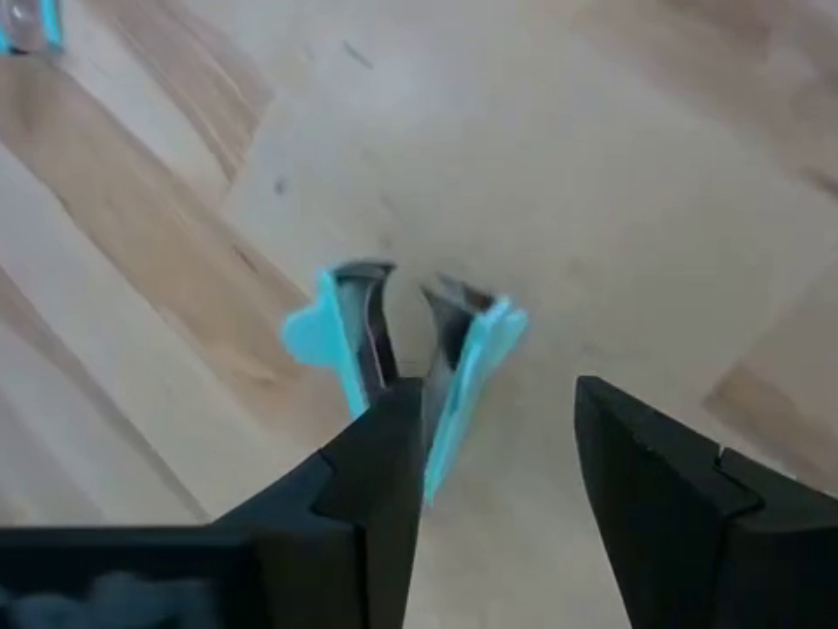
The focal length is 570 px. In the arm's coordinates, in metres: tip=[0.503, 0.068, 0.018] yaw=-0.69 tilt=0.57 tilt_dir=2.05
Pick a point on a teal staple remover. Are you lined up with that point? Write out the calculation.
Teal staple remover: pixel (460, 390)
Spot straight below the gripper: (552, 383)
Gap right in the image ≈ -0.019 m
Gap up in the image ≈ -0.002 m
Image right, in the arm's axes = (cos(yaw), sin(yaw)) = (cos(-0.69), sin(-0.69)) = (0.771, -0.637)
Image up, in the arm's axes = (-sin(yaw), cos(yaw)) = (0.637, 0.771)
Move = gap right × image right + gap up × image up = -0.019 × (0.771, -0.637) + (-0.002) × (0.637, 0.771) = (-0.016, 0.011) m
New position = tip + move = (0.503, 0.068) + (-0.016, 0.011) = (0.487, 0.079) m
Distance to move = √((-0.016)² + 0.011²) = 0.019 m
Lined up (within 0.02 m)? 0.019 < 0.02, so yes
